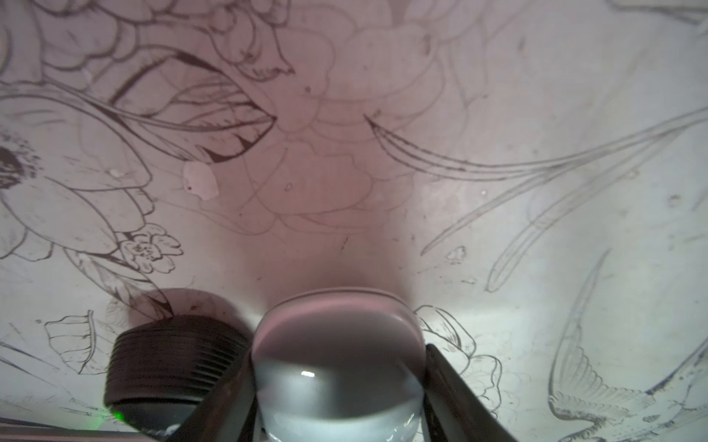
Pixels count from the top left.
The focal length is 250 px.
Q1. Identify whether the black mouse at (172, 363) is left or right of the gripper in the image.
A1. left

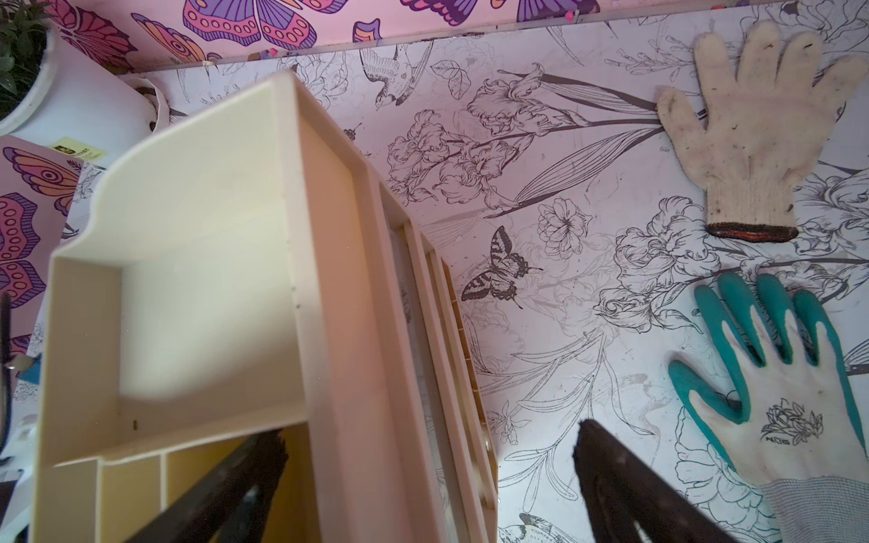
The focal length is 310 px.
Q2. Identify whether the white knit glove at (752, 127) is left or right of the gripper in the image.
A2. right

